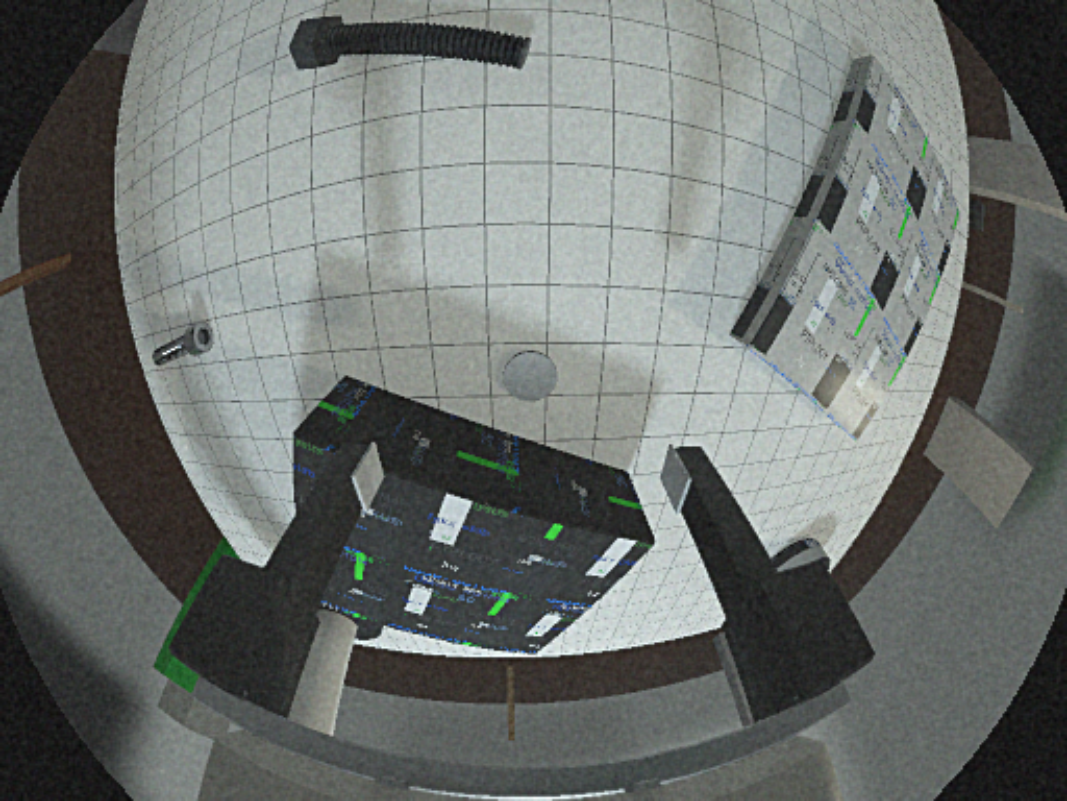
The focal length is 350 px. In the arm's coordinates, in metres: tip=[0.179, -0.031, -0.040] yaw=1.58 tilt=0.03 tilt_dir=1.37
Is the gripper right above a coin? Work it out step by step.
Coin: pixel (530, 376)
Spot straight below the gripper: (519, 388)
Offset right in the image ≈ 0.005 m
Offset up in the image ≈ 0.006 m
Image right, in the arm's axes = (cos(yaw), sin(yaw)) = (cos(1.58), sin(1.58)) = (-0.009, 1.000)
Image up, in the arm's axes = (-sin(yaw), cos(yaw)) = (-1.000, -0.009)
Move = offset right × image right + offset up × image up = 0.005 × (-0.009, 1.000) + 0.006 × (-1.000, -0.009) = (-0.006, 0.005) m
Goal = tip + move = (0.179, -0.031) + (-0.006, 0.005) = (0.173, -0.026) m
Length of the move = √((-0.006)² + 0.005²) = 0.008 m
Lined up (within 0.02 m)? 0.008 < 0.02, so yes
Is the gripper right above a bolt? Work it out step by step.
Bolt: pixel (403, 42)
Spot straight below the gripper: (519, 388)
Offset right in the image ≈ -0.047 m
Offset up in the image ≈ 0.156 m
Image right, in the arm's axes = (cos(yaw), sin(yaw)) = (cos(1.58), sin(1.58)) = (-0.009, 1.000)
Image up, in the arm's axes = (-sin(yaw), cos(yaw)) = (-1.000, -0.009)
Move = offset right × image right + offset up × image up = -0.047 × (-0.009, 1.000) + 0.156 × (-1.000, -0.009) = (-0.156, -0.048) m
Goal = tip + move = (0.179, -0.031) + (-0.156, -0.048) = (0.023, -0.079) m
Length of the move = √((-0.156)² + (-0.048)²) = 0.163 m
Lined up (within 0.02 m)? 0.163 ≥ 0.02, so no
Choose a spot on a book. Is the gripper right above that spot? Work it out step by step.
Book: pixel (855, 259)
Spot straight below the gripper: (519, 388)
Offset right in the image ≈ 0.175 m
Offset up in the image ≈ 0.085 m
Image right, in the arm's axes = (cos(yaw), sin(yaw)) = (cos(1.58), sin(1.58)) = (-0.009, 1.000)
Image up, in the arm's axes = (-sin(yaw), cos(yaw)) = (-1.000, -0.009)
Move = offset right × image right + offset up × image up = 0.175 × (-0.009, 1.000) + 0.085 × (-1.000, -0.009) = (-0.087, 0.174) m
Goal = tip + move = (0.179, -0.031) + (-0.087, 0.174) = (0.092, 0.143) m
Length of the move = √((-0.087)² + 0.174²) = 0.195 m
Lined up (within 0.02 m)? 0.195 ≥ 0.02, so no
